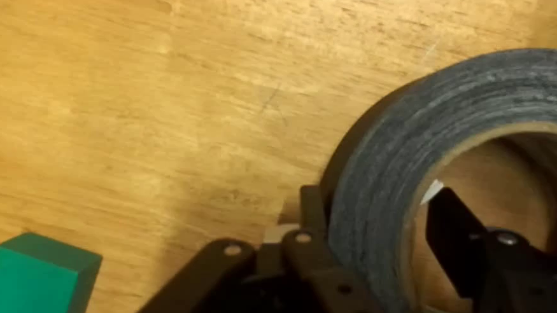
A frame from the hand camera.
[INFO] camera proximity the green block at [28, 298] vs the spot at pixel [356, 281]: The spot at pixel [356, 281].
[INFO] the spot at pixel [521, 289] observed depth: 3.8in.
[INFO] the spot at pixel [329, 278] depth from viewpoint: 4.0in.
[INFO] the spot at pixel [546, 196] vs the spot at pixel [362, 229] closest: The spot at pixel [362, 229].
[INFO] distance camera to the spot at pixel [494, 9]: 7.1in.
